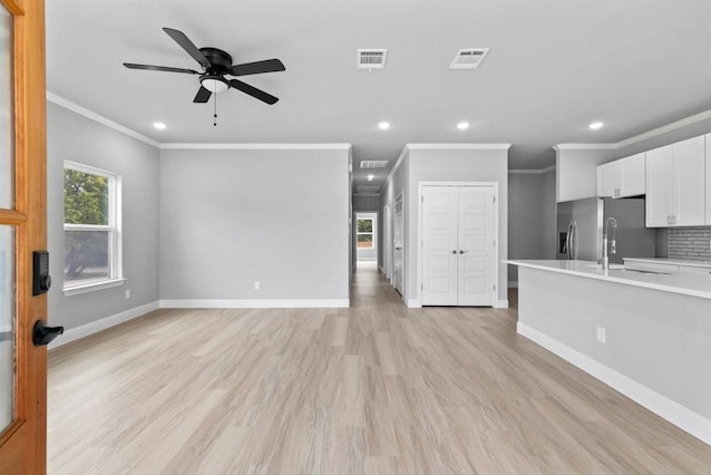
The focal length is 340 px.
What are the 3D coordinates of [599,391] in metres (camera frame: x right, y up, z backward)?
(1.87, -1.19, -2.63)

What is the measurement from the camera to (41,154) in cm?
95

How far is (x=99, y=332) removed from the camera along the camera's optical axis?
4.24 m

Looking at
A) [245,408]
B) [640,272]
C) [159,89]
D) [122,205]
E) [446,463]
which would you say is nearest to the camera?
[446,463]

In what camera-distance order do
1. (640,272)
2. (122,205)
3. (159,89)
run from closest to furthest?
1. (640,272)
2. (159,89)
3. (122,205)

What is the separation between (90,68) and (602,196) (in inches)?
250

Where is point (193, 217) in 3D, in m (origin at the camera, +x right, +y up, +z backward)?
(-2.66, 0.32, -5.61)

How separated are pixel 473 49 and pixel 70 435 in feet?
12.6

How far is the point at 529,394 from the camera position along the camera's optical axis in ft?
8.45

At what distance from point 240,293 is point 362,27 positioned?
4.43m

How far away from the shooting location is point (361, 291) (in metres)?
7.33

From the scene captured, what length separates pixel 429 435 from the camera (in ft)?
6.75

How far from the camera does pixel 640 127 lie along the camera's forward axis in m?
4.72

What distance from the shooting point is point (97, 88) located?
350cm

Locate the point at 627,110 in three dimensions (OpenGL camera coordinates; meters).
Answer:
(3.28, 1.52, -4.11)

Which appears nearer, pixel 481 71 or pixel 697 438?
pixel 697 438

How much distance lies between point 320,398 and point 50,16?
3257 millimetres

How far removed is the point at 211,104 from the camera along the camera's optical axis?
394 centimetres

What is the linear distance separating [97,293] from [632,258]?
7.16 meters

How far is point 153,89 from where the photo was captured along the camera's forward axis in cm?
354

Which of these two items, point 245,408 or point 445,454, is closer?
point 445,454

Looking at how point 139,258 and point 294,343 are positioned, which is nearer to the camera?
point 294,343

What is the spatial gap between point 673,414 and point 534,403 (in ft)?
2.65
